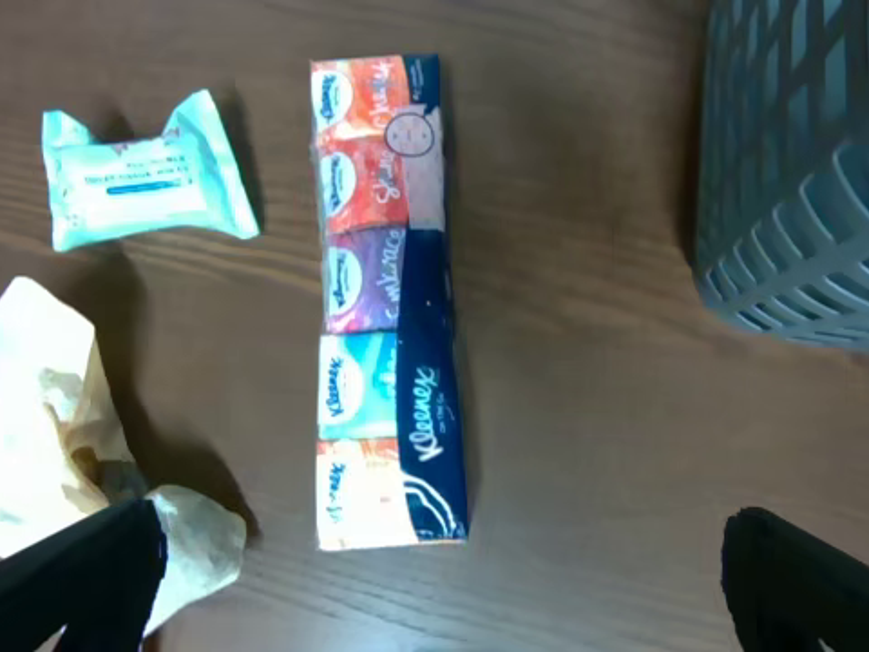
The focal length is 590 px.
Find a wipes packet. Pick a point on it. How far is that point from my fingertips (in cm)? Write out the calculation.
Where the fingertips would meet: pixel (435, 535), depth ~ 9.5 cm
Wipes packet: pixel (149, 172), depth ~ 33.1 cm
Forward = object depth - fingertip depth = 33.1 - 9.5 = 23.6 cm
Right of the fingertips ~ -16.4 cm
Down from the fingertips ~ -12.1 cm
Straight-line distance = sqrt(forward**2 + right**2 + down**2) = sqrt(23.6**2 + (-16.4)**2 + (-12.1)**2) = 31.2 cm
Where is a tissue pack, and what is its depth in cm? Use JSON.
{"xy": [384, 308], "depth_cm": 29.9}
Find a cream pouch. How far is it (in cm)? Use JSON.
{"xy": [4, 435], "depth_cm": 33.2}
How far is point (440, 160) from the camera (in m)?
0.322
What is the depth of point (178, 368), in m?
0.358
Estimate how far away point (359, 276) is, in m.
0.303
